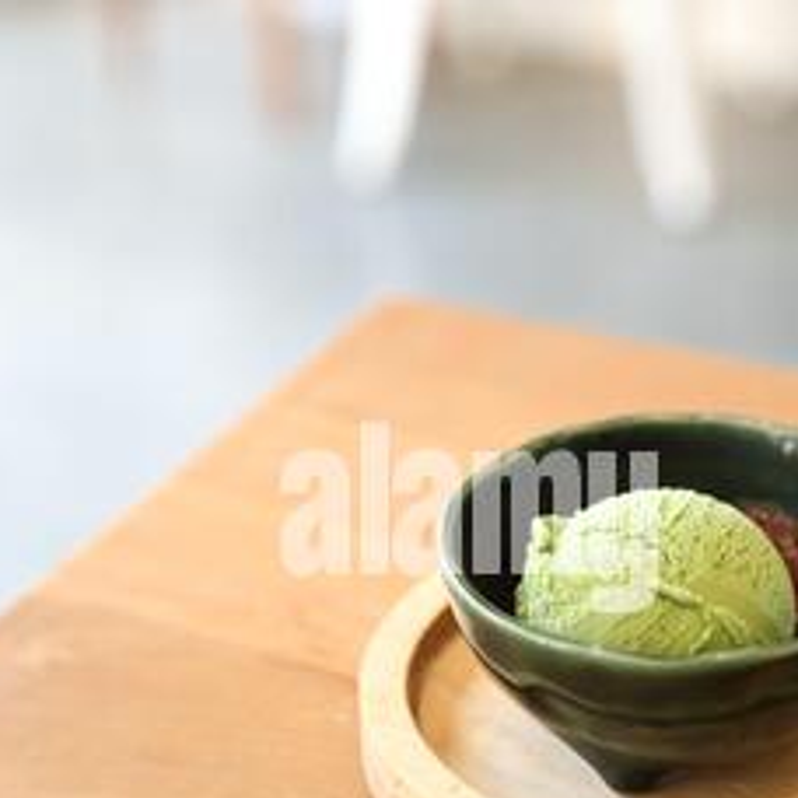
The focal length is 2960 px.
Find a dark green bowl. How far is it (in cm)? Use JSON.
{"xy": [701, 687], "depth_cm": 68.9}
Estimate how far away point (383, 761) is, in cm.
74.1
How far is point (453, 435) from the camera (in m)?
0.92
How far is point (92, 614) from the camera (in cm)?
82.4
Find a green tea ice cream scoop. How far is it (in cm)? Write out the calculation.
Location: (656, 579)
Endpoints: (526, 568), (789, 586)
Span in the image = √((789 − 526)² + (586 − 568)²) = 264 px
Actual span ≈ 6.4 cm
Distance from the camera = focal length × actual span ÷ span in the image = 2960 × 6.4 ÷ 264 = 71.8 cm
